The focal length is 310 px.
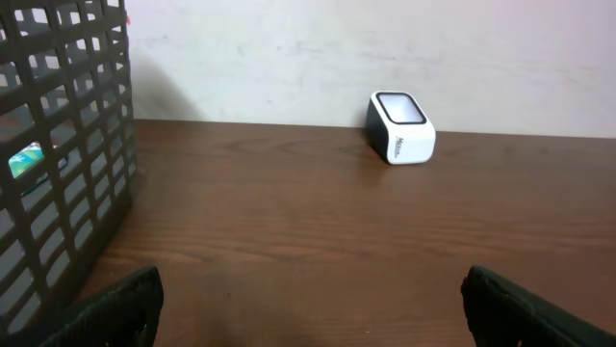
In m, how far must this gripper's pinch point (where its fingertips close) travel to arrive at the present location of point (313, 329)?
0.191

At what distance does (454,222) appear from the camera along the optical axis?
0.395 metres

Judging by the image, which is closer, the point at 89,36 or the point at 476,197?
the point at 89,36

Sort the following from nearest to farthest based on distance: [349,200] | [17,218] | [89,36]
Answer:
[17,218], [89,36], [349,200]

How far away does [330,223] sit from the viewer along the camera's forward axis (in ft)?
1.232

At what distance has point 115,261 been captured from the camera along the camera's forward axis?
0.299 metres

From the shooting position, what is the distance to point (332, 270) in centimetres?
31.4

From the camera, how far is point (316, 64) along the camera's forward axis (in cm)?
57.2

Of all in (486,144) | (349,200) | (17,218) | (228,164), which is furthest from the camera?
(486,144)

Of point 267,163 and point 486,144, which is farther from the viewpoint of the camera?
point 486,144

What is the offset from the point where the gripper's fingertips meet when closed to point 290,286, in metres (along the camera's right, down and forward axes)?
(-0.018, 0.072, 0.199)

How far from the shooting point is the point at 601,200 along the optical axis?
468 millimetres

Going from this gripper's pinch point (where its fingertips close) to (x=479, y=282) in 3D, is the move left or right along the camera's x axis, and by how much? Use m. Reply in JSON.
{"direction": "right", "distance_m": 0.046}

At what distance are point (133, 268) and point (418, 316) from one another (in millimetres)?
268

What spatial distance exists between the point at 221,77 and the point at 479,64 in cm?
50.1

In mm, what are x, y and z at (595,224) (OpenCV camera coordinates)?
(384, 67, 416)

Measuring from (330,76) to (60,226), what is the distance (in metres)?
0.480

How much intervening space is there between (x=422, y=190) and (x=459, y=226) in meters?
0.079

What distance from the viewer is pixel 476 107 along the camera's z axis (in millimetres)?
665

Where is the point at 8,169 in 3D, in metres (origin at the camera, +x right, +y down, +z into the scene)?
(-0.163, -0.003, 0.167)

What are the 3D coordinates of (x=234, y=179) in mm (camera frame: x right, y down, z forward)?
(-106, 8, 438)

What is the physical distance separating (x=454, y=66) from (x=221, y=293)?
0.586m

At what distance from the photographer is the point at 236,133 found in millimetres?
563

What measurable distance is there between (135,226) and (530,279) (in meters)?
0.429

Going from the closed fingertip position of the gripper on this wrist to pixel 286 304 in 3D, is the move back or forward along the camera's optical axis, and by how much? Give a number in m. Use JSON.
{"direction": "forward", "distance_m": 0.183}

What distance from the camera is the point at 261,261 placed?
1.038ft
